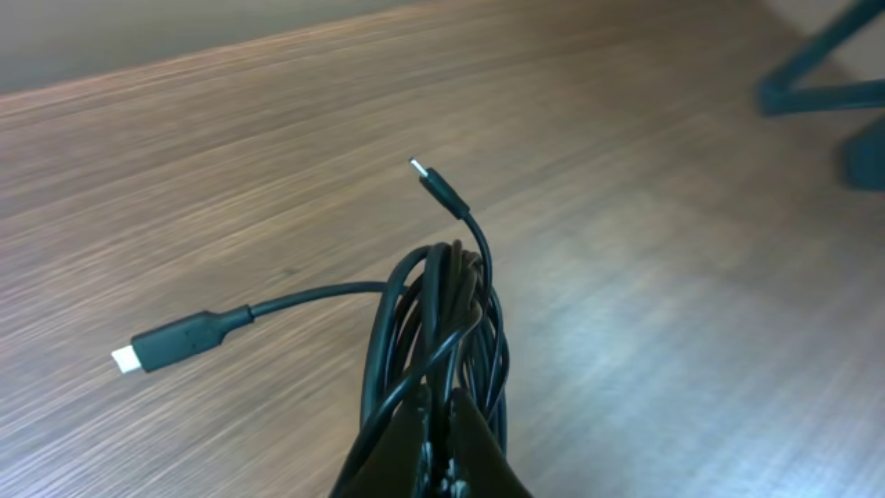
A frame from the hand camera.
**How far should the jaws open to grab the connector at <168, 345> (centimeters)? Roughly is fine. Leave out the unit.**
2

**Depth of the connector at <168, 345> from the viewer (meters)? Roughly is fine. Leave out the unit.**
0.25

